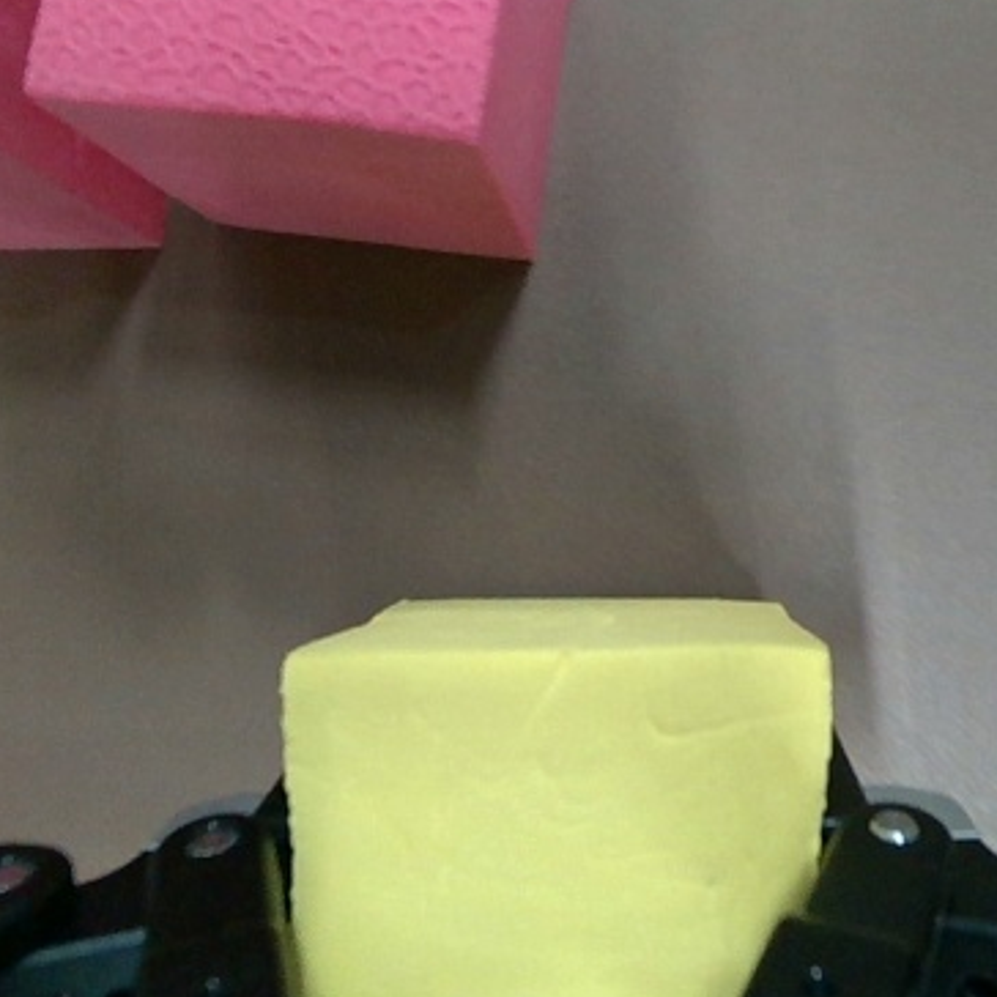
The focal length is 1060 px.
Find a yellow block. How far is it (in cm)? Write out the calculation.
Location: (557, 798)
Edges: (291, 805), (823, 805)
Size in the image = 823 − 291 = 532 px
Physical size ≈ 5.5 cm
Distance = focal length × physical size / size in the image = 1060 × 5.5 / 532 = 11.0 cm
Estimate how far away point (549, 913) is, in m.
0.108
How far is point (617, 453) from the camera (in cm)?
18.6
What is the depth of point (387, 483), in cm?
18.6
